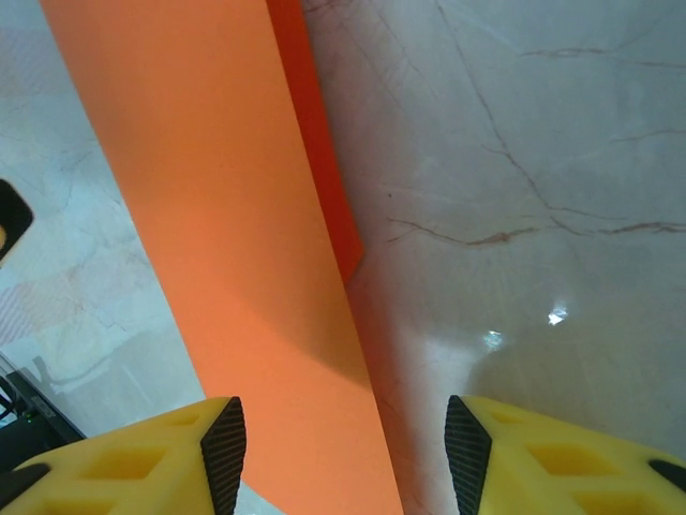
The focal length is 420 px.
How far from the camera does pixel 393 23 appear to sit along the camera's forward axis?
0.076 meters

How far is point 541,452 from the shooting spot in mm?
69

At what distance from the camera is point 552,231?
0.072 m

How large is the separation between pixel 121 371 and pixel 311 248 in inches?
7.57

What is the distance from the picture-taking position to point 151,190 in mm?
141

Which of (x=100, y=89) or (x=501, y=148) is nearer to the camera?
(x=501, y=148)

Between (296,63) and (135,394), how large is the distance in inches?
8.59

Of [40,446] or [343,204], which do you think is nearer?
[343,204]

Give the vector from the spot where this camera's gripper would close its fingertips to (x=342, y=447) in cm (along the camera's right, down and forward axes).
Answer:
(0.0, 2.2, 3.3)

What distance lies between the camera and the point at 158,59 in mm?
114

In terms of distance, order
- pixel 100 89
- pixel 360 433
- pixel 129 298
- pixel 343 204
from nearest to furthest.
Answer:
pixel 343 204 → pixel 360 433 → pixel 100 89 → pixel 129 298

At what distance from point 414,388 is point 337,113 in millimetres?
68

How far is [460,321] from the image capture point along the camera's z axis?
90 millimetres

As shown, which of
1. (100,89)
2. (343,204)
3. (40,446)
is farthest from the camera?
(40,446)

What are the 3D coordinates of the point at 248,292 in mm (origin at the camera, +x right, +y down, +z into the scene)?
(-27, 10, 126)

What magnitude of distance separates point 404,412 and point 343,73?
8.3cm

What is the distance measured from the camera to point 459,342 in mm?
92

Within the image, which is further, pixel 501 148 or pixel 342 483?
pixel 342 483

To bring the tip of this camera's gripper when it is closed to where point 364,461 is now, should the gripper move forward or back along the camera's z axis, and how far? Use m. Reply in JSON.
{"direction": "forward", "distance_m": 0.029}

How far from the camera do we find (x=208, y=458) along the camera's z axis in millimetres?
72

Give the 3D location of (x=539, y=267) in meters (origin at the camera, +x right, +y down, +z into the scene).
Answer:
(0.036, 0.002, 0.075)

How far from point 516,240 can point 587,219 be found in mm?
12

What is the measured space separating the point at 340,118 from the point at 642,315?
67 mm

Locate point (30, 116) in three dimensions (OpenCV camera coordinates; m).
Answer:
(-0.143, -0.067, 0.195)

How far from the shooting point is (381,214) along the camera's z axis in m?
0.093

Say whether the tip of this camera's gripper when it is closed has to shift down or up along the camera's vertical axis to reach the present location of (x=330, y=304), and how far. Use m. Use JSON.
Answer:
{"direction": "up", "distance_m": 0.024}

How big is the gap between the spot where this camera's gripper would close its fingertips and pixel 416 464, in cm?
3.5
